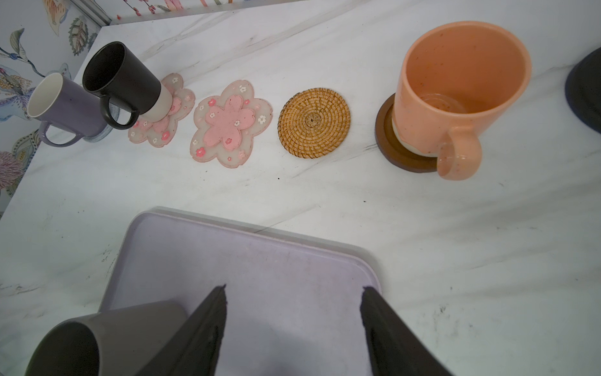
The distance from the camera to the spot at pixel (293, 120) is 12.7 in.
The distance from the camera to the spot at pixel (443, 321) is 8.8 in.
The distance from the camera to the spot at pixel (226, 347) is 10.5 in.
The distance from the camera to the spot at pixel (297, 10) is 15.2 in.
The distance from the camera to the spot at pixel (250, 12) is 16.6 in.
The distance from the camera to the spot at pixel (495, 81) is 7.8 in.
